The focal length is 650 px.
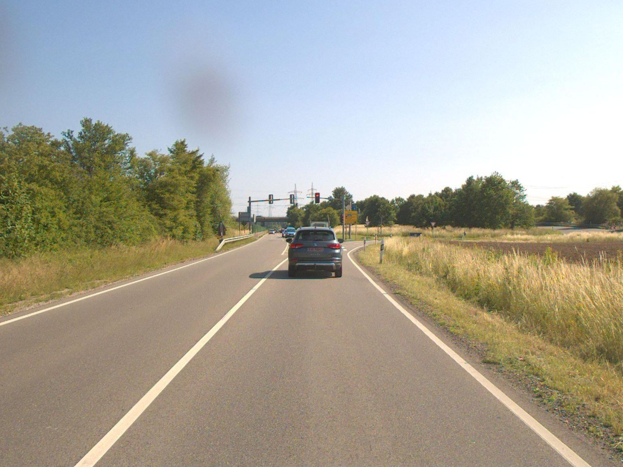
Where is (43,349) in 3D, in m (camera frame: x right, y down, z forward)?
(-3.37, 1.39, 8.27)

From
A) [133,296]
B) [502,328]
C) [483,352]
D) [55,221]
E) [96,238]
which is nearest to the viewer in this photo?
[483,352]

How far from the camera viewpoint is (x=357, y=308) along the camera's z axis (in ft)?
42.3

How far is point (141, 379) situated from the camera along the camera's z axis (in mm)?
6627

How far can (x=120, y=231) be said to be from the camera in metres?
28.2

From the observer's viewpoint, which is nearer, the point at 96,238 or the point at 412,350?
the point at 412,350

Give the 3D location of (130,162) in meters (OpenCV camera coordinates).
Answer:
(-11.92, -4.43, 43.13)

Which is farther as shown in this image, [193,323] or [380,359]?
[193,323]

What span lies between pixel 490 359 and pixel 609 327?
237cm

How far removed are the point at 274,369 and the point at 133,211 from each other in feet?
84.8

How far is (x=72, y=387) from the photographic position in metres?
6.39

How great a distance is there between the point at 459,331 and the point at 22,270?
12633 mm

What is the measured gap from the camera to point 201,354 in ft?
26.4

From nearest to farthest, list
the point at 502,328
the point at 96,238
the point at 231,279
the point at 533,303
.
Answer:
the point at 502,328 → the point at 533,303 → the point at 231,279 → the point at 96,238

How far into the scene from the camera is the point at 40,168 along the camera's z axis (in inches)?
880

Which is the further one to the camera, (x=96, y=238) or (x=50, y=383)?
(x=96, y=238)

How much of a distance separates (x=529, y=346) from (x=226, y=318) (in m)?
5.09

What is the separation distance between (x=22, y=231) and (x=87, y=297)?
6.79 m

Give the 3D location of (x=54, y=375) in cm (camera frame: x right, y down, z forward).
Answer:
(-266, 140, 681)

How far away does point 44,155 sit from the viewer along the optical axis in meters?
25.6

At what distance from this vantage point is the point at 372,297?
1496 cm

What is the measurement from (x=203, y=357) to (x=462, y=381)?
3037 mm

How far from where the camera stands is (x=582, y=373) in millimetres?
7358
